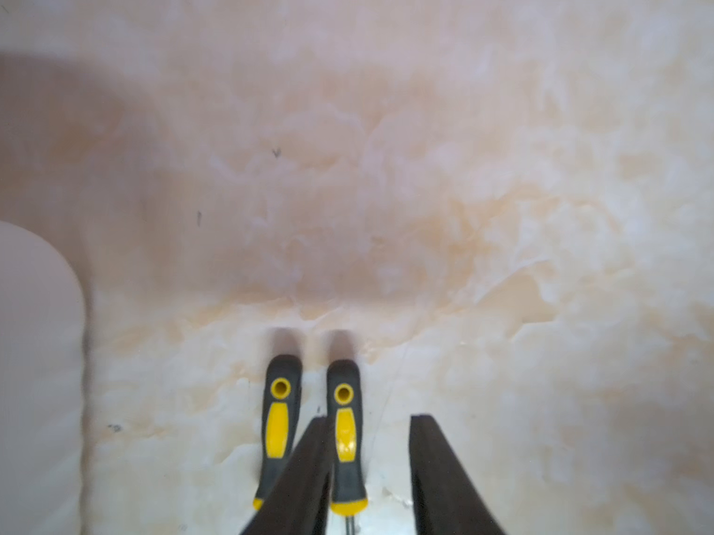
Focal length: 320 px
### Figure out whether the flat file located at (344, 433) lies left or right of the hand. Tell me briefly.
The flat file located at (344, 433)? left.

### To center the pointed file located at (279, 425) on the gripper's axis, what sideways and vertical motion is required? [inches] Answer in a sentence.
The gripper should go 1.5 inches to the left and 1.3 inches down.

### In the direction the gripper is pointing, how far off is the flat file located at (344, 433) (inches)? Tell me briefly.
About 1.0 inches, forward only.

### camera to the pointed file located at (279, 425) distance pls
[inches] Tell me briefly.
Estimated at 5.3 inches.

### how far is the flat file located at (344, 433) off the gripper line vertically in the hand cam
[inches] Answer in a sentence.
I'd say 1.5 inches down.

